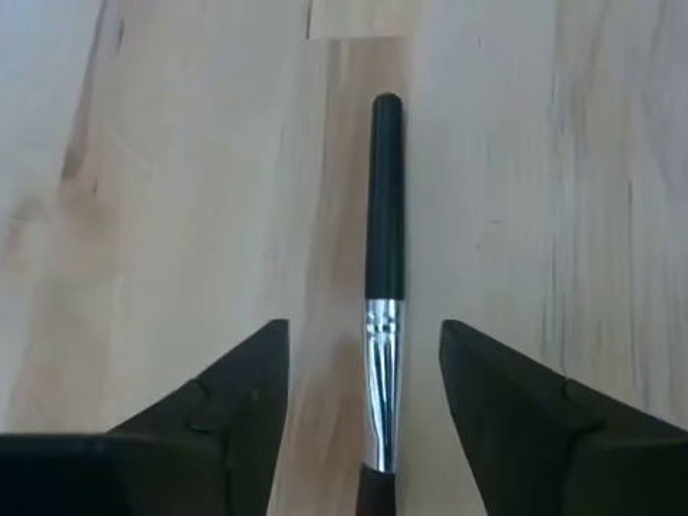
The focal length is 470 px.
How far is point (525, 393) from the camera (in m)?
0.070
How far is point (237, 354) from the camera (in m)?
0.085
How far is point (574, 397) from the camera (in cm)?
6.9
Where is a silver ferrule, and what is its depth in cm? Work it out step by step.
Position in the image: (384, 308)
Edge pixels: (377, 469), (385, 300)
Apparent span = sqrt((385 - 377)**2 + (469 - 300)**2) = 169 px
True span ~ 4.9 cm
Distance = focal length * true span / apparent span = 470 * 4.9 / 169 = 13.6 cm
